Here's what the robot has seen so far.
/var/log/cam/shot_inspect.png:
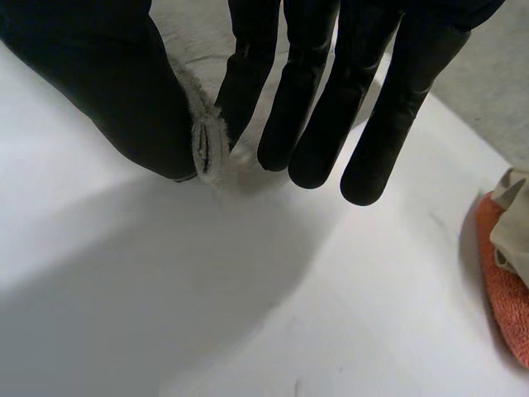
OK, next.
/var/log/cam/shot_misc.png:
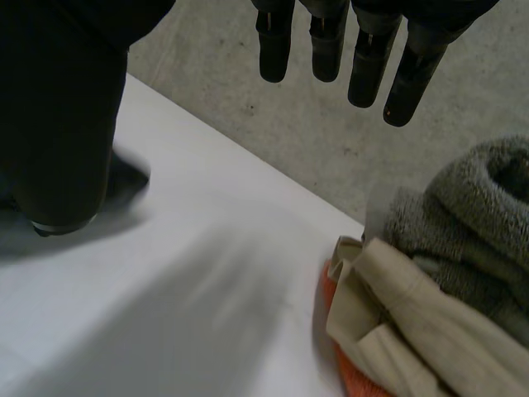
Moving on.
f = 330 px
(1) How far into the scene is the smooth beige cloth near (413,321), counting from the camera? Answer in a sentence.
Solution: The z-distance from the camera to the smooth beige cloth near (413,321) is 19.9 cm.
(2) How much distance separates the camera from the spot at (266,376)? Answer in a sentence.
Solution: The camera sees the spot at (266,376) at a depth of 21.2 cm.
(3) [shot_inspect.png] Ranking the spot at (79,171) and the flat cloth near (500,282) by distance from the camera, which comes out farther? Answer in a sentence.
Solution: In terms of distance to the camera, between the spot at (79,171) and the flat cloth near (500,282) the larger belongs to the flat cloth near (500,282).
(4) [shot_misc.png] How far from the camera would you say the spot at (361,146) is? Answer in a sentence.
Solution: The range from the camera to the spot at (361,146) is 61.3 cm.
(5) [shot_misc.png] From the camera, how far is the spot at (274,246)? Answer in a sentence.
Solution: The distance from the camera to the spot at (274,246) is 36.6 cm.
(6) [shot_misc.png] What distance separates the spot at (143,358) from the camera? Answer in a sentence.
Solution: The camera sees the spot at (143,358) at a depth of 17.8 cm.
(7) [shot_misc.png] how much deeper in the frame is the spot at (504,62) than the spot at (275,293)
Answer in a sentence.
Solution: Compared with the spot at (275,293), the spot at (504,62) is farther from the lens by 23.1 cm.
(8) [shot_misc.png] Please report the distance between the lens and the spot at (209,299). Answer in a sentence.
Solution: From the lens, the spot at (209,299) is about 24.3 cm away.
